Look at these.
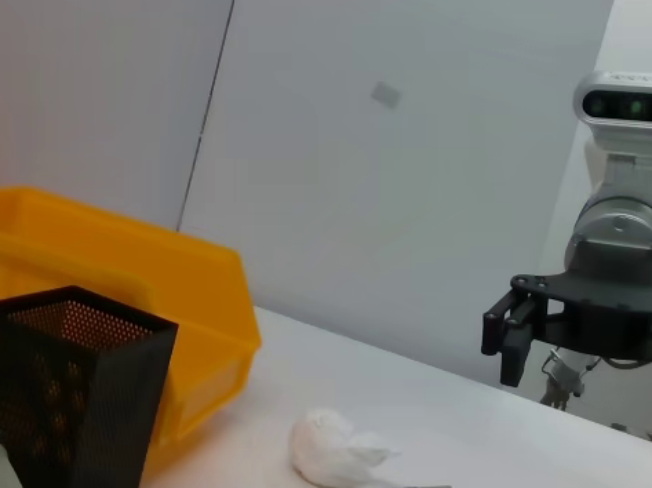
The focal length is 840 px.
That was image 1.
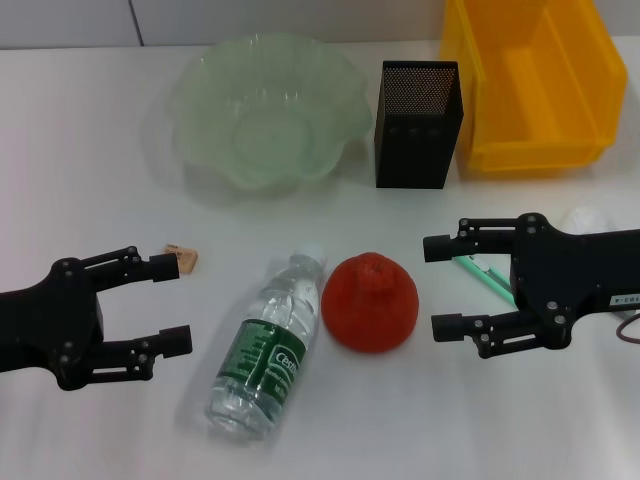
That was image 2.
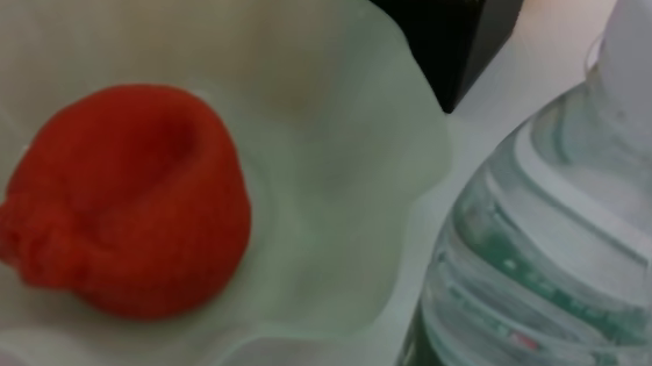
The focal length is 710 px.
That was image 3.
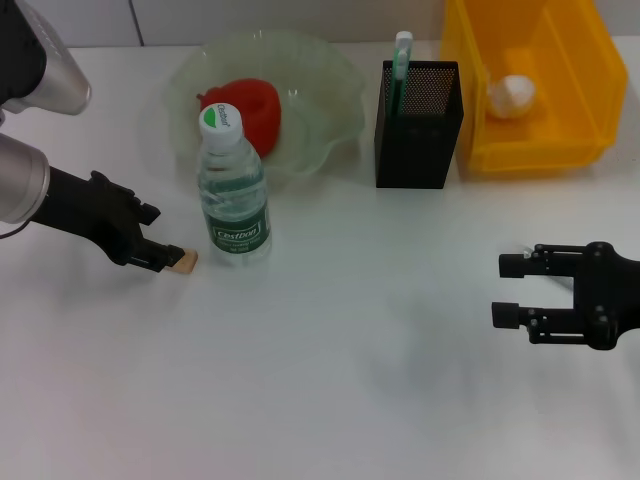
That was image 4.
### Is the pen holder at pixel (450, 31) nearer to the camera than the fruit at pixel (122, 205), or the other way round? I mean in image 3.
The fruit.

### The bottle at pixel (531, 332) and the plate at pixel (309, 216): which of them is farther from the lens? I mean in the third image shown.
The plate.

